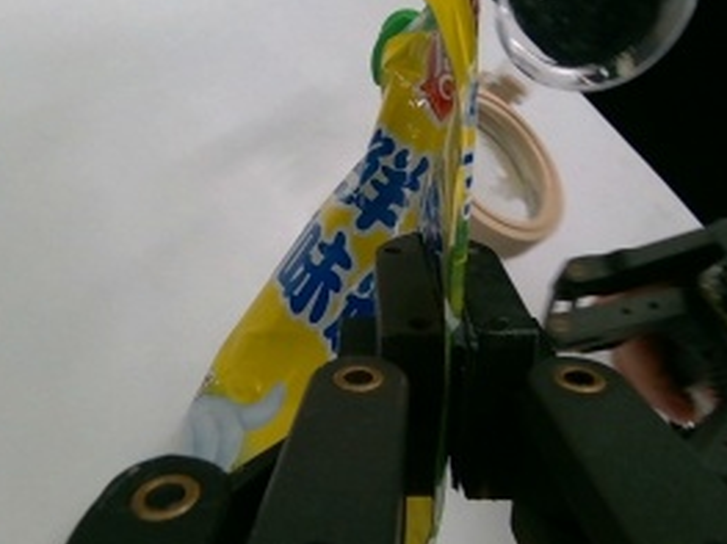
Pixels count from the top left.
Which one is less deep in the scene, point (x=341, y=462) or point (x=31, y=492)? point (x=341, y=462)
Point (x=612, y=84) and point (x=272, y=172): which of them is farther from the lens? point (x=272, y=172)
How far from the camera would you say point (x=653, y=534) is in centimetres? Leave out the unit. 5.0
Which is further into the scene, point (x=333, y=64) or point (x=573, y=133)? point (x=573, y=133)
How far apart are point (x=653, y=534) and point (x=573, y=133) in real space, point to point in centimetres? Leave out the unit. 47.9
